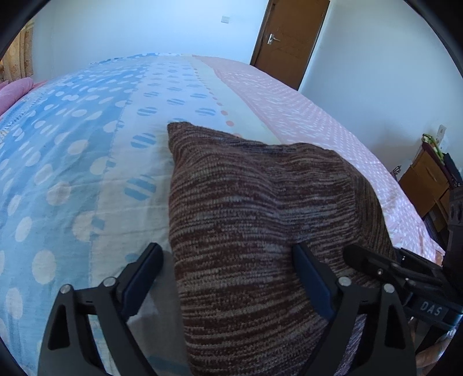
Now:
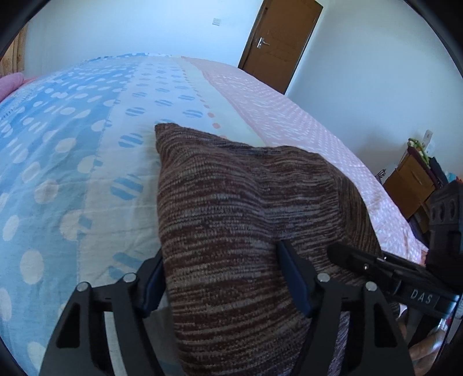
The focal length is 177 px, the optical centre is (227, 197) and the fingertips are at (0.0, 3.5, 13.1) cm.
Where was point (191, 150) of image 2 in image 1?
[204, 150]
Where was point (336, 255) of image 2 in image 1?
[352, 257]
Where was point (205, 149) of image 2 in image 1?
[218, 149]
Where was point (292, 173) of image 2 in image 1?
[309, 171]
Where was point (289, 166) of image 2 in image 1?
[305, 164]
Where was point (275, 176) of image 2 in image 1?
[290, 176]
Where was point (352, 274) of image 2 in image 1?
[366, 276]
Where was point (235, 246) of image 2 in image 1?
[247, 250]
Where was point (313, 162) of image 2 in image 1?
[329, 160]
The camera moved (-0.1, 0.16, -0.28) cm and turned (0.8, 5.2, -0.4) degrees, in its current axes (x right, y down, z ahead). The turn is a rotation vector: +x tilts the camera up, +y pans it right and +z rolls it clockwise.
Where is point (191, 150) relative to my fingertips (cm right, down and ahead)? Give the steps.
Same point in image 1: (204, 150)
Lens distortion: small
Without the rotation = (204, 150) rotated by (-0.8, -5.2, 0.4) degrees = (188, 152)
Shift in x = 188 - 191 = -3 px, too small to triangulate
Depth by eye: about 11.8 cm
Right of the camera: about -2.5 cm
Down from the camera: about -3.3 cm
From the fingertips = (right, down, depth) - fingertips = (-2.5, -3.3, 11.8) - (0.0, 3.5, 13.1) = (-2.5, -6.8, -1.3) cm
If I closed now, would that point be between the fingertips? no
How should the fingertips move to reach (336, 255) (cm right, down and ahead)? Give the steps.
Same point in image 1: (352, 257)
Lens distortion: too large to triangulate
Depth by eye: about 12.1 cm
Right of the camera: about 9.1 cm
Down from the camera: about 4.8 cm
From the fingertips = (right, down, depth) - fingertips = (9.1, 4.8, 12.1) - (0.0, 3.5, 13.1) = (9.1, 1.3, -1.0) cm
If I closed now, would that point be between the fingertips? no
